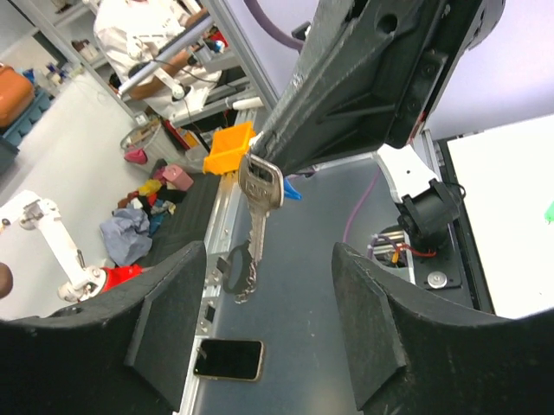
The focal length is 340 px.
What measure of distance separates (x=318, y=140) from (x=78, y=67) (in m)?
2.999

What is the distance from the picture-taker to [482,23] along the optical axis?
190 mm

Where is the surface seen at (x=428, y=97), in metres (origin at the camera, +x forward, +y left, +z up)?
(0.165, -0.075, 0.053)

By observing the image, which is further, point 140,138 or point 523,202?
point 140,138

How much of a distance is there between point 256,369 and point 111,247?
79.76 inches

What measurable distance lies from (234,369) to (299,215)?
360 mm

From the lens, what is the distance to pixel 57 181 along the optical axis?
2.154 meters

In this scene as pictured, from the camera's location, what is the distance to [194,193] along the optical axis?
2545 millimetres

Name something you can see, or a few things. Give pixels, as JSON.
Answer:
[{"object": "keyring", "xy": [235, 272]}]

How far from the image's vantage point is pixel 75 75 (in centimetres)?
247.3

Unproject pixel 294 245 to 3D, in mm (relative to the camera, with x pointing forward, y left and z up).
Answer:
(763, -44, -87)

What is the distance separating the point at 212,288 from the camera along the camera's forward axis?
0.800 m

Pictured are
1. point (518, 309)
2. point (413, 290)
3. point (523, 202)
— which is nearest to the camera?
point (413, 290)

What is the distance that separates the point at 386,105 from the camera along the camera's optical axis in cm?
17.0

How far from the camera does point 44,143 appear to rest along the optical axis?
84.10 inches

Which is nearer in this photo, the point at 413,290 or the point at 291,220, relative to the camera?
the point at 413,290

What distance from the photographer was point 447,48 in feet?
0.518

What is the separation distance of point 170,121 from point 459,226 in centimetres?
116.4
